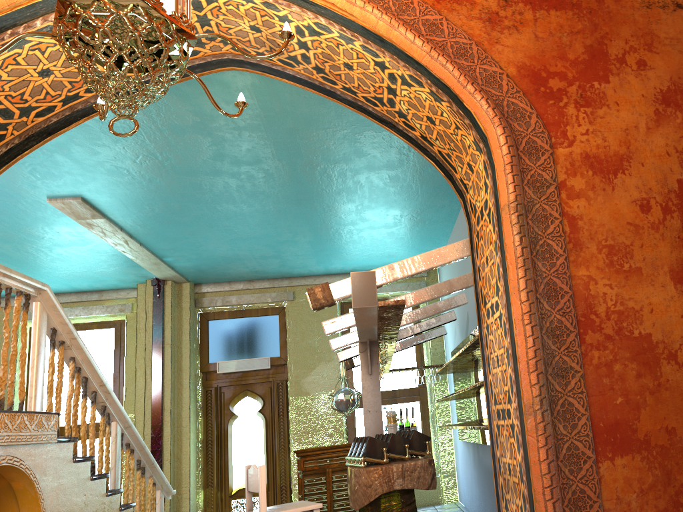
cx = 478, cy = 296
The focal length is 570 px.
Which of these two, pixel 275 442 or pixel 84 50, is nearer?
pixel 84 50

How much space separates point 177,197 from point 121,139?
144cm

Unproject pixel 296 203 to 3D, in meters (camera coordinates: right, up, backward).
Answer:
(-2.36, 1.20, -7.30)

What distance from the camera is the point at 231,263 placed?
9.41m

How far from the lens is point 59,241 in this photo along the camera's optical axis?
7626 millimetres

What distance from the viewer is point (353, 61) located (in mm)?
3902

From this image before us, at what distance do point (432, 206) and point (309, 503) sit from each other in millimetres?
4419

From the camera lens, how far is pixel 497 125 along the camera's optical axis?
3365 millimetres

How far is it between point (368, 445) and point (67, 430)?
3.32 meters

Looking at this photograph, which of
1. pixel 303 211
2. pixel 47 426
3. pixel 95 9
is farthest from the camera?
pixel 303 211

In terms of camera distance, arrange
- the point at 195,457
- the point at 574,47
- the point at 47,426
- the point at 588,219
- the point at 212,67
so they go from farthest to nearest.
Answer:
the point at 195,457 → the point at 47,426 → the point at 212,67 → the point at 574,47 → the point at 588,219

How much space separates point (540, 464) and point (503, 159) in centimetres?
174

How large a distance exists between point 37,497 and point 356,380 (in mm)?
6146

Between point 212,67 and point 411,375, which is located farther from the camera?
point 411,375

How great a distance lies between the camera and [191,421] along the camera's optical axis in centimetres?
968

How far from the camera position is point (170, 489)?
7692 millimetres

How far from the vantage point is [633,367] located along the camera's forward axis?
327 centimetres

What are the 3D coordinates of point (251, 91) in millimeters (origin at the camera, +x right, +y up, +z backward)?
(-1975, 1755, -4859)

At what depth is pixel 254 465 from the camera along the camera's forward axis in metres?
4.69

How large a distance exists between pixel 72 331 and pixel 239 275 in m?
4.83

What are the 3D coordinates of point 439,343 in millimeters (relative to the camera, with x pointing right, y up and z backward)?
(-731, -896, -10994)

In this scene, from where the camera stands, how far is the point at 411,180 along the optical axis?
23.1 feet

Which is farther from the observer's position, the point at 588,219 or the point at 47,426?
the point at 47,426
